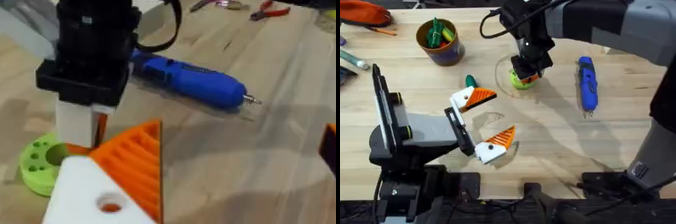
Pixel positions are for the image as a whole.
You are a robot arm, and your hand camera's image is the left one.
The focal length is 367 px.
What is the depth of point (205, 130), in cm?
47.3
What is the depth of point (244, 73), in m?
0.605
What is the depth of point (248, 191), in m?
0.386
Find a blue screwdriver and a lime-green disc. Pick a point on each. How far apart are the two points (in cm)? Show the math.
Blue screwdriver: at (189, 81), depth ~ 50.9 cm
Lime-green disc: at (42, 165), depth ~ 37.5 cm
Offset in the image plane ~ 18.8 cm
Depth offset = 50.9 - 37.5 = 13.4 cm
Distance = sqrt(offset in the image plane**2 + depth offset**2) = sqrt(18.8**2 + 13.4**2) = 23.1 cm
